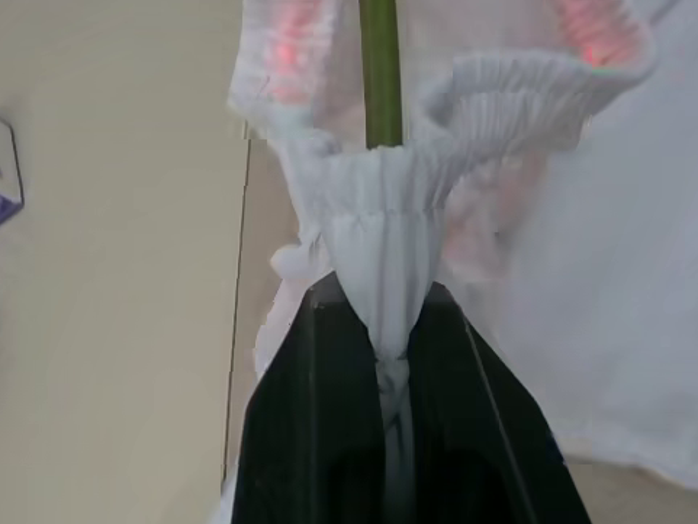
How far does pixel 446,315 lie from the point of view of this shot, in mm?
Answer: 72 millimetres
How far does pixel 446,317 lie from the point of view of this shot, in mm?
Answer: 72 millimetres
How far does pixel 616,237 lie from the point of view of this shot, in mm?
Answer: 236 millimetres
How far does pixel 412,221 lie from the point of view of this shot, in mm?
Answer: 72 millimetres
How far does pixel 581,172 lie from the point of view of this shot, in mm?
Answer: 247 millimetres
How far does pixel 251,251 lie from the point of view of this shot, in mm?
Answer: 308 millimetres
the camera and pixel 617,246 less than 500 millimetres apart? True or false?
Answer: True
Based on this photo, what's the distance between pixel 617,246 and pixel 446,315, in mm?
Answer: 189 millimetres
